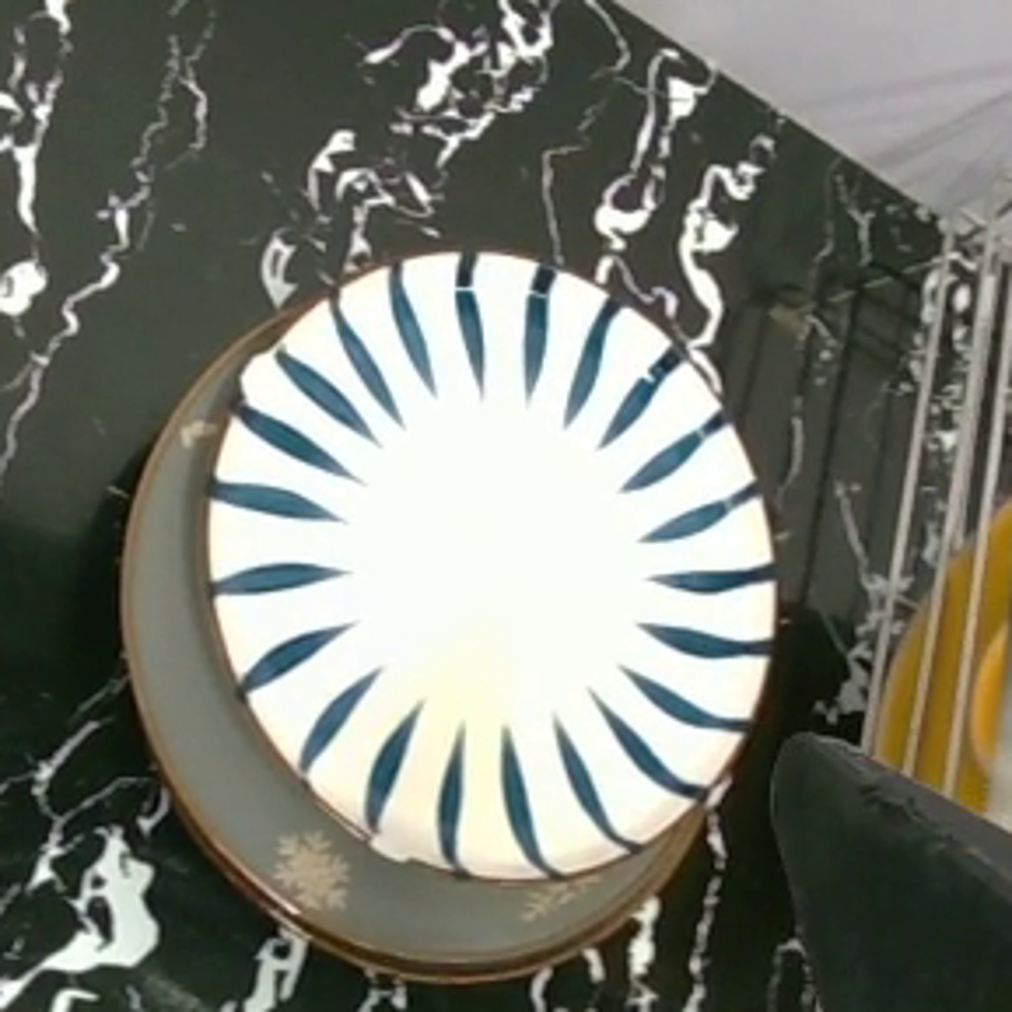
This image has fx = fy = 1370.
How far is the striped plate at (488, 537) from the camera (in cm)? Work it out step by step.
Physical span: about 19.8 cm
Edge pixels: (490, 257), (490, 877)
Apparent span = 877 - 257 = 620 px
Distance = focal length * physical span / apparent span = 1370 * 19.8 / 620 = 43.8 cm
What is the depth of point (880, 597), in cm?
55.6
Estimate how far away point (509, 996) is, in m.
0.444
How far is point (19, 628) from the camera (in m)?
0.402
